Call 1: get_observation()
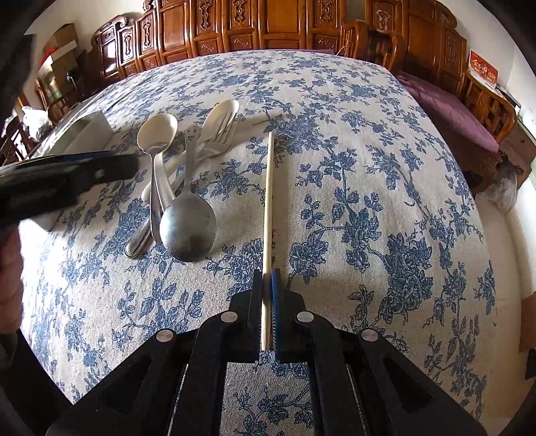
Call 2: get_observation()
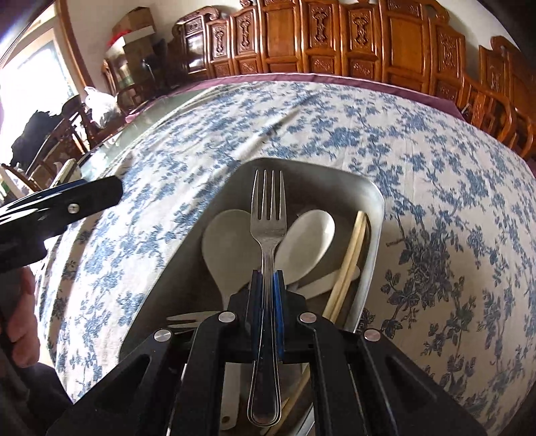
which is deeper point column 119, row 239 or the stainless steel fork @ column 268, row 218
point column 119, row 239
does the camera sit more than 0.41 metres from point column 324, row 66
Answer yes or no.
Yes
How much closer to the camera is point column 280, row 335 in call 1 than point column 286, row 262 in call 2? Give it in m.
0.073
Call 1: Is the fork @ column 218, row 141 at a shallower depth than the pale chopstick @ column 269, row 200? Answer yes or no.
No
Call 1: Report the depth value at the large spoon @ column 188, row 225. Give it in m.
0.141
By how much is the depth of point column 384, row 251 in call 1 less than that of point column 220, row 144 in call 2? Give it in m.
0.176
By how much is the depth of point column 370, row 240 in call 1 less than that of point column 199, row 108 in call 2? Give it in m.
0.315
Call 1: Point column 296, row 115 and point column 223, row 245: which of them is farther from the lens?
point column 296, row 115
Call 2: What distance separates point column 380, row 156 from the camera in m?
0.235
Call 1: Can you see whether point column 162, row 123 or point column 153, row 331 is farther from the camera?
point column 162, row 123
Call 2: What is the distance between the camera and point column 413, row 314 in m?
0.124
